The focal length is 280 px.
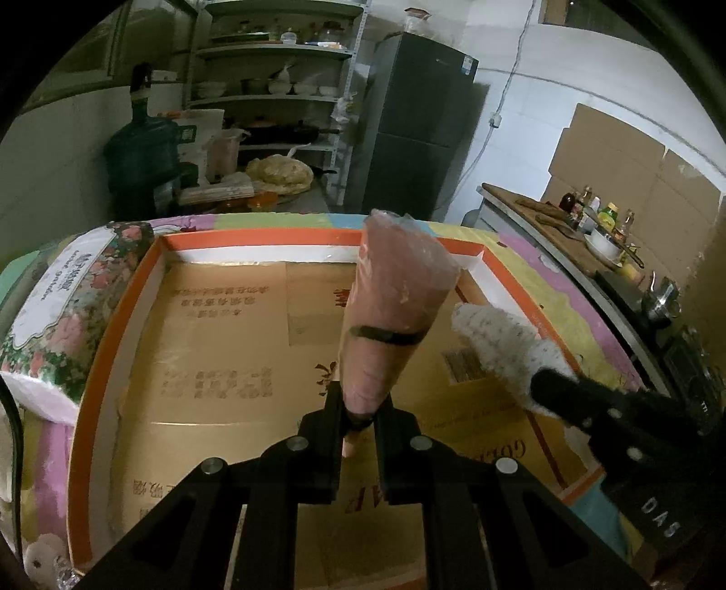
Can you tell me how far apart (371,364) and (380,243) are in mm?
36

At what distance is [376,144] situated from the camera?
1.469 metres

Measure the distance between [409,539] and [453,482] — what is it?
0.069 m

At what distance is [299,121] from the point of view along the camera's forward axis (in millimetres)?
1516

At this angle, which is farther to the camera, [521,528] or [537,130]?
[537,130]

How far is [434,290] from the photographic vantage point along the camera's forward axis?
69 mm

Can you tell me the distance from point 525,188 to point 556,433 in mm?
1638

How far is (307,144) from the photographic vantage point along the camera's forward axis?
156.5 centimetres

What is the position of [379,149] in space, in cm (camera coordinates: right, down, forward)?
(11.5, -103.3, 150.2)

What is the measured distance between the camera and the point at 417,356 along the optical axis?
0.581 feet

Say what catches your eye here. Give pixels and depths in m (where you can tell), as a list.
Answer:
- floral-printed tissue pack (59, 312)
- shallow cardboard box (218, 344): 0.153 m
- pink roll (389, 312): 0.074 m

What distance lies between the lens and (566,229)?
2.703ft

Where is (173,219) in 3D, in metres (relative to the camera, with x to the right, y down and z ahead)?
(-0.220, -0.114, 0.258)

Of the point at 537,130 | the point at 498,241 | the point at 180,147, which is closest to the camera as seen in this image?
the point at 498,241

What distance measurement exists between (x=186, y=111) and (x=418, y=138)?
1.359 m

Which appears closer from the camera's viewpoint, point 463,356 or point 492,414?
point 492,414

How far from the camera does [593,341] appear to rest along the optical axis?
0.236m

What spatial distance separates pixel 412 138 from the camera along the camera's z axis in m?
1.490
